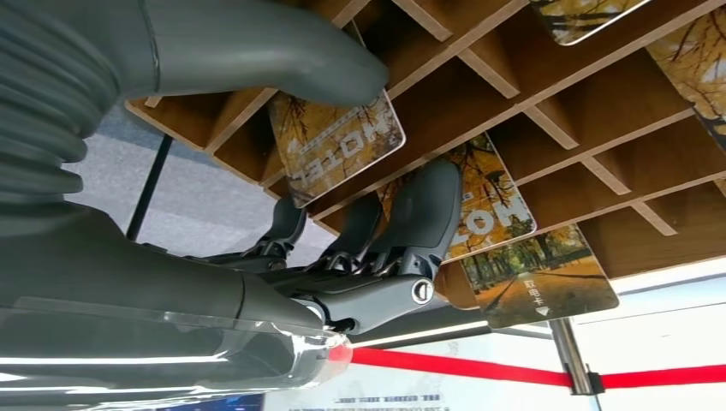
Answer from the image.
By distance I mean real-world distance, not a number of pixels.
* **est. distance point [498, 229] to point [498, 167]:** 0.026 metres
* **point [498, 167] depth:** 0.152 metres
* **measured depth of point [498, 229]:** 0.144 metres
